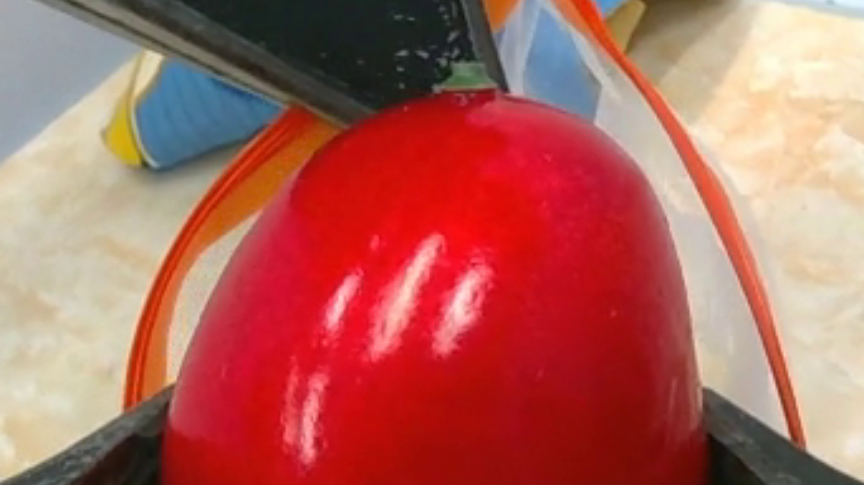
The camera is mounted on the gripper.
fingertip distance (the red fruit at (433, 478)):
5 cm.
